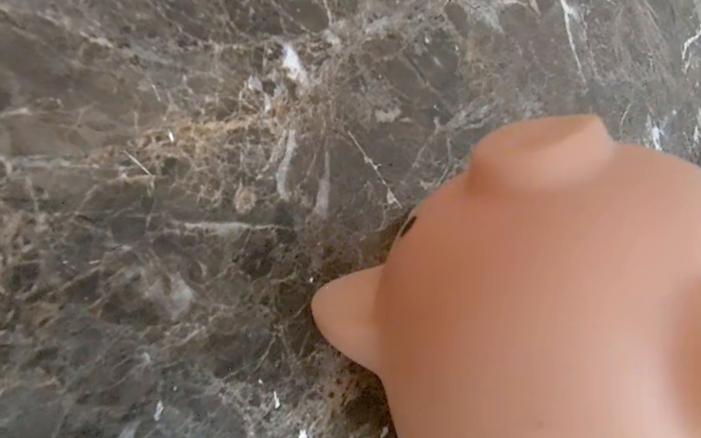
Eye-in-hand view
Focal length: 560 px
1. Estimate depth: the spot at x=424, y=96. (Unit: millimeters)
The camera is 245 mm from the spot at x=424, y=96.
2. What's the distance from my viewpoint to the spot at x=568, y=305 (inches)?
Depth: 4.8 in.
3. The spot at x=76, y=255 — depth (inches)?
About 5.1 in from the camera.
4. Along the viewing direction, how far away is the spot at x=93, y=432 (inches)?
I'd say 4.9 in.
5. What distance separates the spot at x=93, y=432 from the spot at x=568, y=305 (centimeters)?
Estimated: 10.9 cm.
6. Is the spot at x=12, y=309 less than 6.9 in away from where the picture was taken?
Yes.
